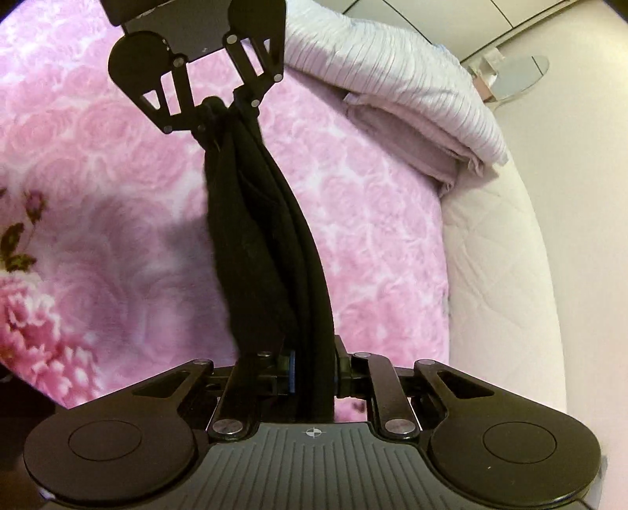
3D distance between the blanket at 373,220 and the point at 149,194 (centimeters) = 42.3
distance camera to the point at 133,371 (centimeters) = 25.3
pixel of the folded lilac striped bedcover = 397,86
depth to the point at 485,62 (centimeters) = 132.3
